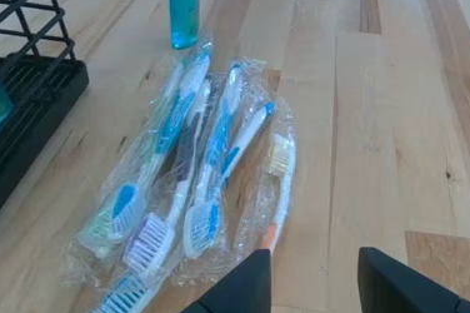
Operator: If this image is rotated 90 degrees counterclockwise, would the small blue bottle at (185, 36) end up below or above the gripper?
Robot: below
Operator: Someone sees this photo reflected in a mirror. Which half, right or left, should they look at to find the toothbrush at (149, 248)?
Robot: right
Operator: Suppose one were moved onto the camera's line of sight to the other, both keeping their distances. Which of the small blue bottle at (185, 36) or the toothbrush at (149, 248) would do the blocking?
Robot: the toothbrush
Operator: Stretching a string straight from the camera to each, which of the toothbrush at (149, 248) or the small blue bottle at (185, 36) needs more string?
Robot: the small blue bottle
